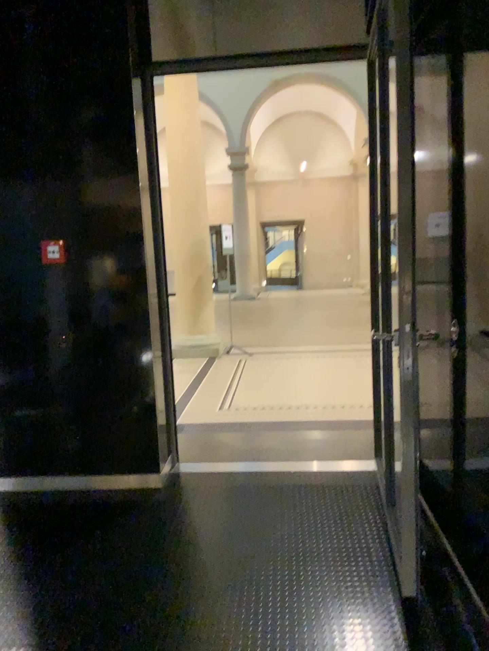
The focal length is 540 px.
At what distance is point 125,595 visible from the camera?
7.71 ft

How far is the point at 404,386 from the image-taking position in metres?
2.04

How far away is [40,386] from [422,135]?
2579mm

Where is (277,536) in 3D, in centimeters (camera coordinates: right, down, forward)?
(17, 110, 272)

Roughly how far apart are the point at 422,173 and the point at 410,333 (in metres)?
1.00

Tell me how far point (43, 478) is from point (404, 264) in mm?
2580

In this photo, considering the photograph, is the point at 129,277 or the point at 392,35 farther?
the point at 129,277

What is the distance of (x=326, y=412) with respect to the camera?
14.8 feet

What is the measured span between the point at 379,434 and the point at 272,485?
0.72 meters

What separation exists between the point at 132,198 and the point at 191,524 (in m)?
1.84

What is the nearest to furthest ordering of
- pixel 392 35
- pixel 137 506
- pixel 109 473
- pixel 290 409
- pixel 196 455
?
pixel 392 35, pixel 137 506, pixel 109 473, pixel 196 455, pixel 290 409

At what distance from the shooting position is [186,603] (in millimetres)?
2271

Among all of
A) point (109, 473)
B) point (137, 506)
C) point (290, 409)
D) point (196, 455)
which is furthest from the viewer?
point (290, 409)

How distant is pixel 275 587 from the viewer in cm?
233

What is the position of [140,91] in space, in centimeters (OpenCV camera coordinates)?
(-58, -128, 307)

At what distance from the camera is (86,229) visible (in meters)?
3.14

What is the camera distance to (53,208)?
10.2 feet

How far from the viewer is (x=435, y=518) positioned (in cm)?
269

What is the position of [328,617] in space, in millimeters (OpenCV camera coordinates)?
(336, 1184, 2141)

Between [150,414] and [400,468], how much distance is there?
1.67m

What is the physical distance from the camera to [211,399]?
493 centimetres

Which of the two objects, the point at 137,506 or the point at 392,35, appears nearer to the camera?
the point at 392,35
